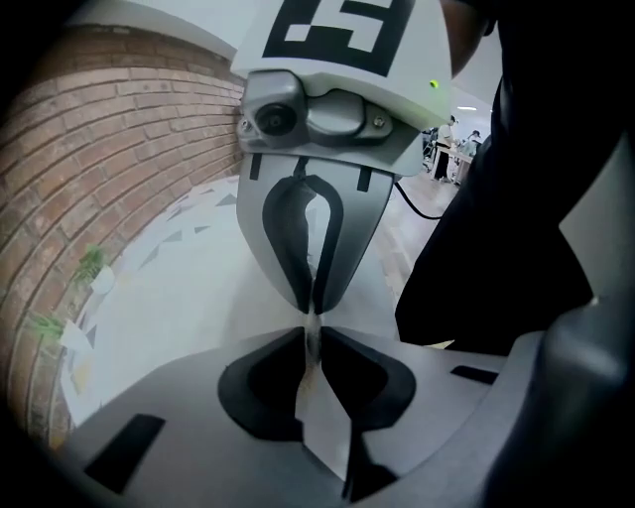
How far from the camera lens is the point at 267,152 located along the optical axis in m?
0.09

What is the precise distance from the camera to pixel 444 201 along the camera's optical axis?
196.5 cm

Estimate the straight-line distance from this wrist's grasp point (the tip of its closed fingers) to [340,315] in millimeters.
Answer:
23

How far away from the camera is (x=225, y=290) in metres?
0.15

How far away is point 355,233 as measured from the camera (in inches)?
3.87

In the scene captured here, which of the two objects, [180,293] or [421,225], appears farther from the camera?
[421,225]

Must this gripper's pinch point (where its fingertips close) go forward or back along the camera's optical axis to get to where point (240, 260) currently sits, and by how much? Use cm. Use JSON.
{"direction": "forward", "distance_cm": 7.4}

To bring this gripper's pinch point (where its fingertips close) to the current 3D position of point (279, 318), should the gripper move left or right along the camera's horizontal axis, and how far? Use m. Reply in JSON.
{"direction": "left", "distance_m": 0.039}

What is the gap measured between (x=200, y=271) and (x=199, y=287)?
0.094 ft

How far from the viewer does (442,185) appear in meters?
2.55

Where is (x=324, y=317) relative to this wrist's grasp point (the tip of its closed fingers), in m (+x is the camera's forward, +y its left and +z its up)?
(0.015, -0.002, -0.001)

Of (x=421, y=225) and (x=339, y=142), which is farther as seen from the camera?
(x=421, y=225)

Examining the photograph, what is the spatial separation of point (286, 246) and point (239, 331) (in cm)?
9.1

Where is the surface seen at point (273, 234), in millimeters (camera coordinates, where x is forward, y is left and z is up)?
(108, 30, 15)

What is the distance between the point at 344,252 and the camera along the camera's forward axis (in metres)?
0.10

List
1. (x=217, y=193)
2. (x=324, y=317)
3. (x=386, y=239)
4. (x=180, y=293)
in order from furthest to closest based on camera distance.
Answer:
1. (x=386, y=239)
2. (x=217, y=193)
3. (x=180, y=293)
4. (x=324, y=317)

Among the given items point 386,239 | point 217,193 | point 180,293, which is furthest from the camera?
point 386,239

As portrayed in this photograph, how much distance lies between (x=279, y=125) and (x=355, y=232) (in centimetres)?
8.1

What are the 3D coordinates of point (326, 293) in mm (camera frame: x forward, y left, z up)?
(111, -10, -29)

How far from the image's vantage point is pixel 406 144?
7.2 centimetres

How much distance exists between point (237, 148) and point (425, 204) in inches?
94.91

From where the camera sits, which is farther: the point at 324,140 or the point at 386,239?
the point at 386,239

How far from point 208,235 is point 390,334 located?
30.0cm

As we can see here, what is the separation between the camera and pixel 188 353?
0.10 m

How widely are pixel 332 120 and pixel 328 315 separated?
0.464 ft

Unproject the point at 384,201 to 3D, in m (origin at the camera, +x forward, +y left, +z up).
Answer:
(0.091, -0.047, 0.035)

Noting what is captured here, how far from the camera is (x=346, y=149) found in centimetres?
8.1
